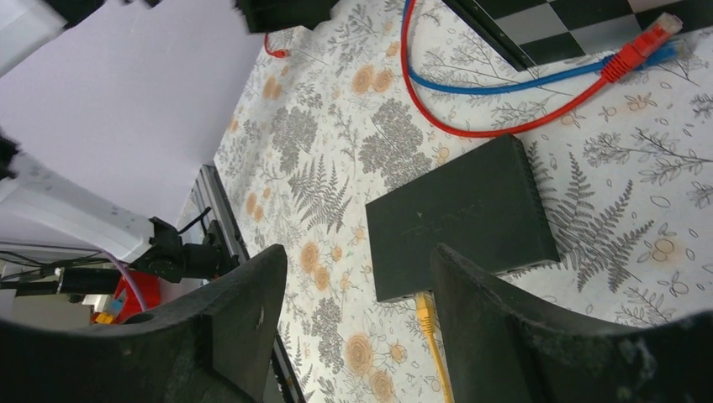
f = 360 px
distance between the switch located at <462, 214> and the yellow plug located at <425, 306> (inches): 3
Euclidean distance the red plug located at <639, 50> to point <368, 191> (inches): 10
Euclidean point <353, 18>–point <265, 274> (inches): 19
